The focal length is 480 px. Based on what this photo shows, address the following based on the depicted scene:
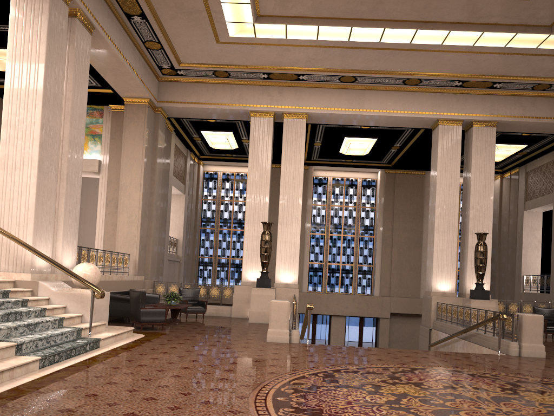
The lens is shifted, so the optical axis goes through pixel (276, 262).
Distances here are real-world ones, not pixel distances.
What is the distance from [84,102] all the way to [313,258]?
44.6 feet

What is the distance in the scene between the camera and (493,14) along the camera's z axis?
423 inches

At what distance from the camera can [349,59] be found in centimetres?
1302

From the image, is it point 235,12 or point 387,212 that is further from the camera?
point 387,212

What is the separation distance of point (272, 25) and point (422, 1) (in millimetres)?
3448

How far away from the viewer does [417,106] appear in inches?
569

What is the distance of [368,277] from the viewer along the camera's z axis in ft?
71.6

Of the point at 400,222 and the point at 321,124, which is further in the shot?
the point at 400,222

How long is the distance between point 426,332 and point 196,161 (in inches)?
491

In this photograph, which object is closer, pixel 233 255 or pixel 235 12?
pixel 235 12

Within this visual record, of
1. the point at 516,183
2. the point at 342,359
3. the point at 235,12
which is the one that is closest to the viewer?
the point at 342,359

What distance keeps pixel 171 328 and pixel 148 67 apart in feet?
25.6

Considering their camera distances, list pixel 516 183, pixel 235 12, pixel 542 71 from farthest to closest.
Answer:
pixel 516 183 → pixel 542 71 → pixel 235 12

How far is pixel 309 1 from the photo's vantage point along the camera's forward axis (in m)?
10.6

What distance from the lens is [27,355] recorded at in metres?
5.73

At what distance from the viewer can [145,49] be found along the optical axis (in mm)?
12912

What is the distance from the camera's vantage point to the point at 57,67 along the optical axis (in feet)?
28.9

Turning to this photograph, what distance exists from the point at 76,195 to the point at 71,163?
2.17ft

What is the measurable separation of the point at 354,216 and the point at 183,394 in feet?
58.9

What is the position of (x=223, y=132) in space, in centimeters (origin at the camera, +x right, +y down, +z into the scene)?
(-195, -475, 1740)

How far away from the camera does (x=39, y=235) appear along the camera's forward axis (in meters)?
8.48

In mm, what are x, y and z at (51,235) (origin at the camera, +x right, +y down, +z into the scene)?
(-4216, -511, 8897)

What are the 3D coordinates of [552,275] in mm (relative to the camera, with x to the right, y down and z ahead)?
(9712, 464, 16794)
